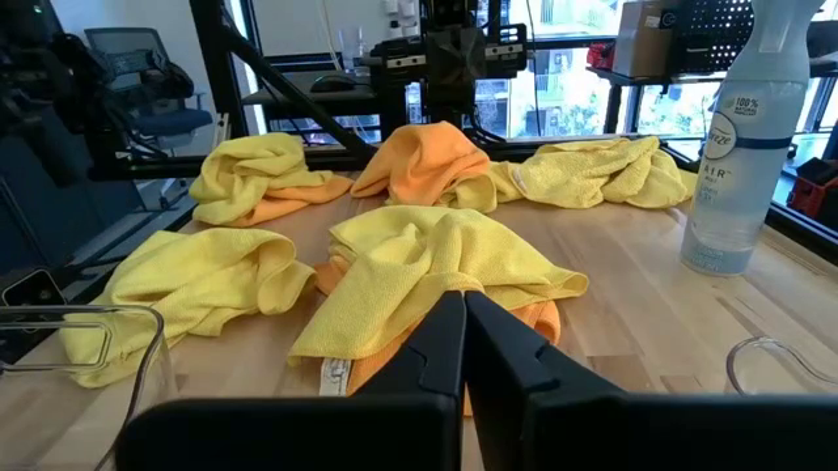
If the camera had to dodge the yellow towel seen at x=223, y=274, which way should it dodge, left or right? right
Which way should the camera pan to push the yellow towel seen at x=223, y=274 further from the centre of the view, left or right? right
